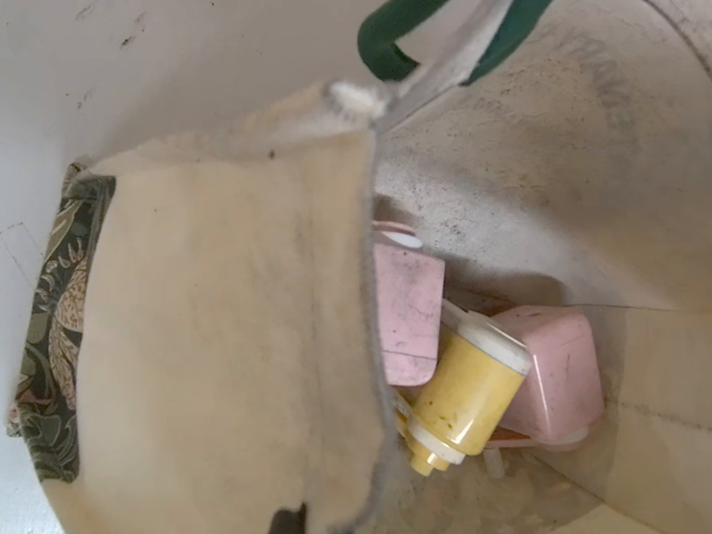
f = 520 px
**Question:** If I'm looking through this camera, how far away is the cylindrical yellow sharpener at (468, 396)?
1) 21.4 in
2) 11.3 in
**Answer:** 2

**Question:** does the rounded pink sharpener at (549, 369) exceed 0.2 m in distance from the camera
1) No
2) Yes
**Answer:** 2

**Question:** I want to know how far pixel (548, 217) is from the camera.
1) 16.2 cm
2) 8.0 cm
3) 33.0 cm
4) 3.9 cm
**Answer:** 3

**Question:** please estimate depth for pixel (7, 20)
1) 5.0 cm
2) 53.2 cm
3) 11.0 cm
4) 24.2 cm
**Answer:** 4

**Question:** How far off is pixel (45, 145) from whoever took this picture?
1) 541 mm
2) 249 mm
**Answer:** 2

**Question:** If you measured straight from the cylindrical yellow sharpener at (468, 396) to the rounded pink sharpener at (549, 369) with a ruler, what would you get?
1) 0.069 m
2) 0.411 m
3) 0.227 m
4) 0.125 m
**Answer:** 1

